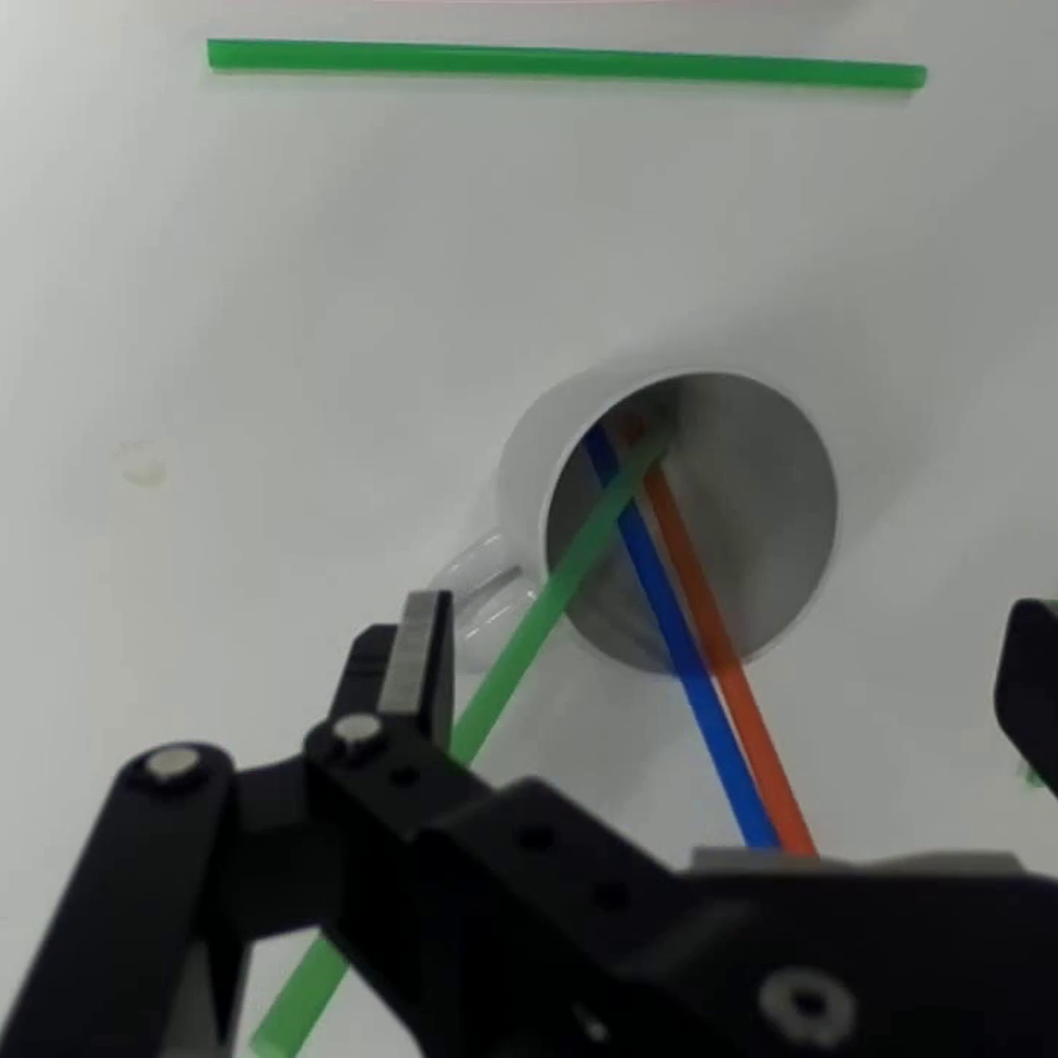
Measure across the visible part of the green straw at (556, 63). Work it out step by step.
True size ~ 25.4 cm
Edges: (209, 54), (925, 74)
Size in pixels = sqrt((925 - 209)**2 + (74 - 54)**2) = 716 px
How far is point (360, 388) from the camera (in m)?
0.346
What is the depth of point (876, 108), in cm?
37.1
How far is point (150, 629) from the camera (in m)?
0.345
